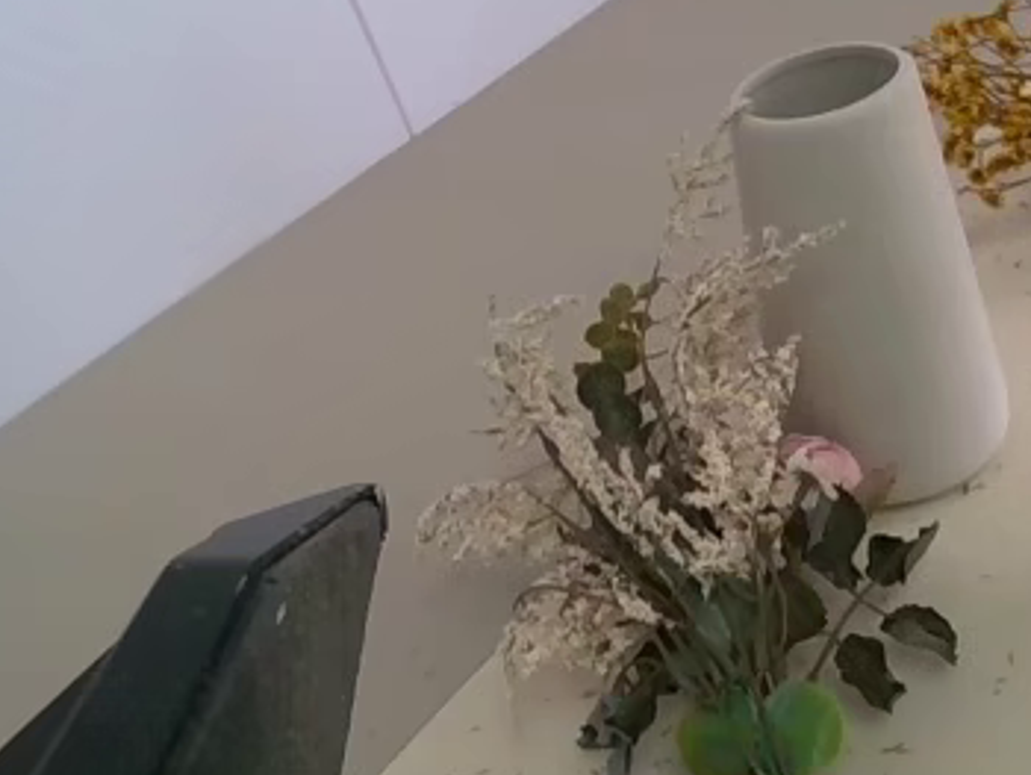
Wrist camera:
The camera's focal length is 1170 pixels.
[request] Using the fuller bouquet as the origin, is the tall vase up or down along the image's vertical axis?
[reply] up
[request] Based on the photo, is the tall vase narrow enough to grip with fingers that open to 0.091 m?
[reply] yes
